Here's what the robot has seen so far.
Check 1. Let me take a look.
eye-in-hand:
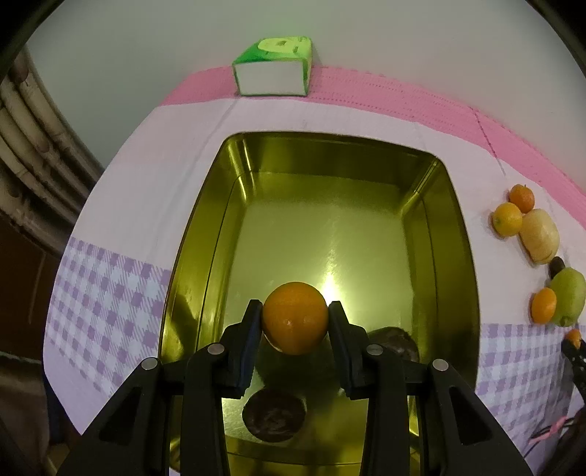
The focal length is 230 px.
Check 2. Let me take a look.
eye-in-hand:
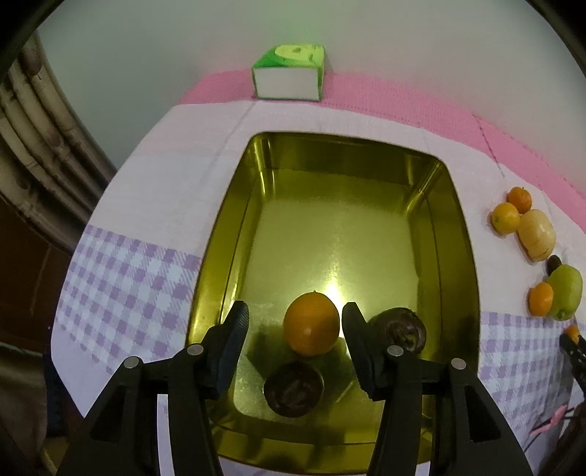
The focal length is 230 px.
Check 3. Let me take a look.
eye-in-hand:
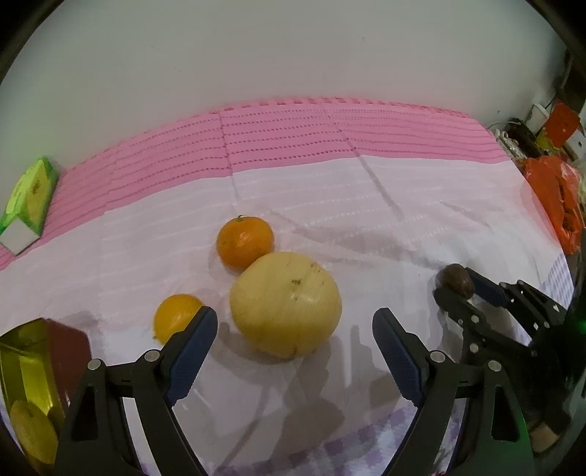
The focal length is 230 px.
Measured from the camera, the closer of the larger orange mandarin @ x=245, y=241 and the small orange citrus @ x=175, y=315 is the small orange citrus.
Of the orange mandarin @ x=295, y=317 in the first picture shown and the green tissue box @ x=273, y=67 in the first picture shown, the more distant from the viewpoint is the green tissue box.
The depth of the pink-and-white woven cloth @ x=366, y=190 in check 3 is 209 millimetres.
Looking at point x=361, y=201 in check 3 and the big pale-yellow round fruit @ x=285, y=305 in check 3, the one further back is point x=361, y=201 in check 3.
